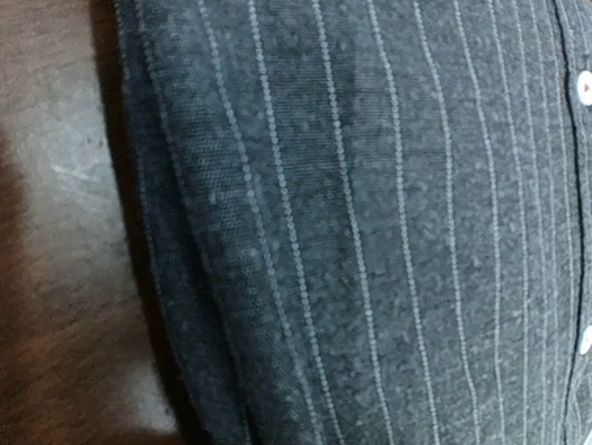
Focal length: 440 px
[request] Give me the difference in range between pixel <575, 53> and pixel <419, 332>, the first being farther.
[reply] The extra depth of pixel <575, 53> over pixel <419, 332> is 32 millimeters.
[request] Give me the difference in range between pixel <566, 150> and pixel <306, 150>, the first being farther.
[reply] The extra depth of pixel <566, 150> over pixel <306, 150> is 46 millimeters.
[request] Give me the difference in range between pixel <537, 110> and pixel <231, 332>, the first being farther.
[reply] The extra depth of pixel <537, 110> over pixel <231, 332> is 39 millimeters.
